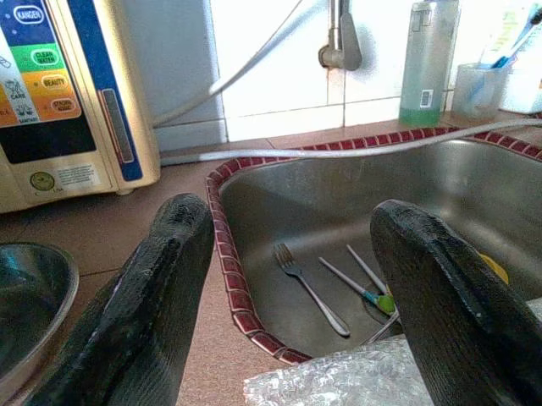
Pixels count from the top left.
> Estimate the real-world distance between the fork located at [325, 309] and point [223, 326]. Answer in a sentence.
From the fork located at [325, 309] to point [223, 326] it is 23.6 centimeters.
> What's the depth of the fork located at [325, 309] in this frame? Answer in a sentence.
Looking through the camera, the fork located at [325, 309] is about 42.1 centimeters away.
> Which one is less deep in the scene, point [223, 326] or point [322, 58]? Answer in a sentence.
Comparing how far point [223, 326] and point [322, 58] are from the camera, the nearer is point [223, 326].
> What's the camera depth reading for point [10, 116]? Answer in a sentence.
Point [10, 116] is at a depth of 28.1 centimeters.
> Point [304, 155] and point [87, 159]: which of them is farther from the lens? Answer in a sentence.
Out of point [304, 155] and point [87, 159], the one further from the camera is point [304, 155].
